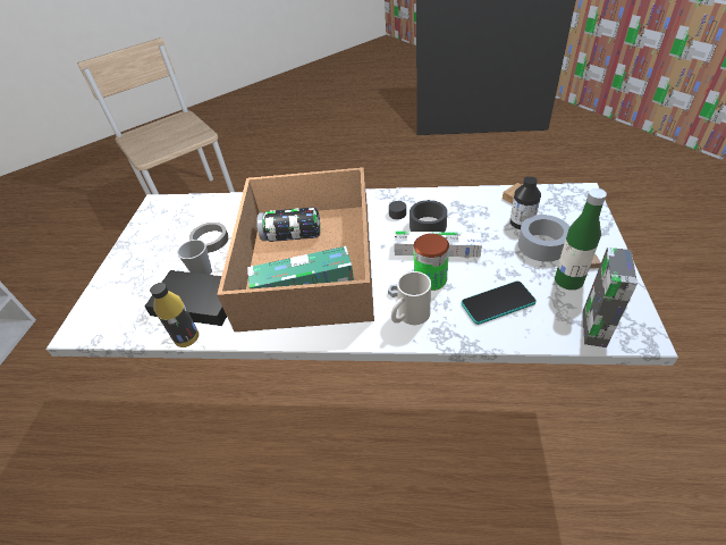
Work out how much farther the surface at (196, 118) lies from the camera than the box located at (303, 269) does.

Around 158.2 centimeters.

Camera-to-can located at (432, 258) range?

Around 95.8 centimeters.

From where the camera sits, does the bottle located at (581, 243) lie nearer than the surface at (84, 471)? (Y/N)

Y.

camera to the surface at (131, 483) distance pls

Around 165.6 centimeters.

I'd like to know the distance between the bottle located at (581, 243) and the can located at (432, 258).

Around 28.7 centimeters.

